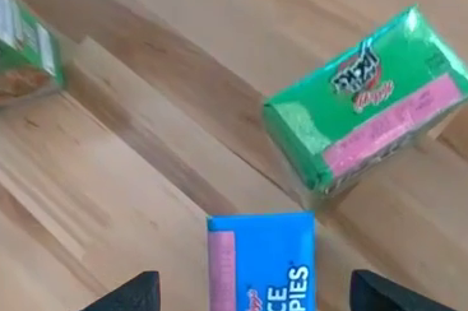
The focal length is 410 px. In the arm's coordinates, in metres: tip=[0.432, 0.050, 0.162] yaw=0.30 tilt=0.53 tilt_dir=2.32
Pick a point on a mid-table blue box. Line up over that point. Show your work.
Mid-table blue box: at (264, 305)
Spot straight below the gripper: (277, 280)
Error right in the picture ≈ -0.005 m
Error up in the picture ≈ -0.009 m
Picture right, in the arm's axes = (cos(yaw), sin(yaw)) = (cos(0.30), sin(0.30)) = (0.955, 0.296)
Picture up, in the arm's axes = (-sin(yaw), cos(yaw)) = (-0.296, 0.955)
Move = error right * picture right + error up * picture up = -0.005 * (0.955, 0.296) + (-0.009) * (-0.296, 0.955) = (-0.002, -0.010) m
Target = tip + move = (0.432, 0.050) + (-0.002, -0.010) = (0.430, 0.040) m
Distance to move = sqrt((-0.002)^2 + (-0.010)^2) = 0.010 m
Lined up already (within 0.02 m)? 0.010 < 0.02, so yes
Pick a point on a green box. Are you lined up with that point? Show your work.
Green box: at (366, 101)
Spot straight below the gripper: (277, 280)
Error right in the picture ≈ 0.033 m
Error up in the picture ≈ 0.065 m
Picture right, in the arm's axes = (cos(yaw), sin(yaw)) = (cos(0.30), sin(0.30)) = (0.955, 0.296)
Picture up, in the arm's axes = (-sin(yaw), cos(yaw)) = (-0.296, 0.955)
Move = error right * picture right + error up * picture up = 0.033 * (0.955, 0.296) + 0.065 * (-0.296, 0.955) = (0.012, 0.072) m
Target = tip + move = (0.432, 0.050) + (0.012, 0.072) = (0.444, 0.122) m
Distance to move = sqrt(0.012^2 + 0.072^2) = 0.073 m
Lined up (within 0.02 m)? 0.073 >= 0.02, so no
